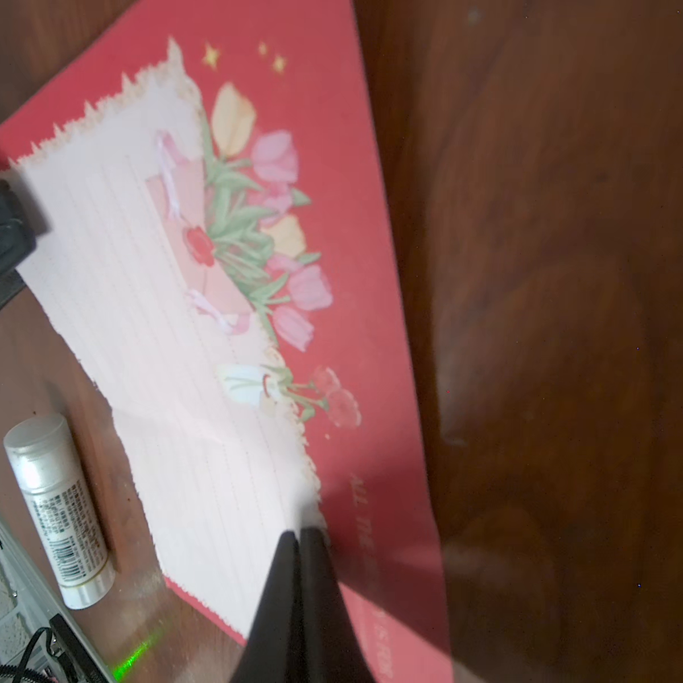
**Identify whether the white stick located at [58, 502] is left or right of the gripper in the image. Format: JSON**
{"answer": "left"}

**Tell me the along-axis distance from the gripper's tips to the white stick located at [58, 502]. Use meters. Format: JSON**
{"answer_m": 0.069}

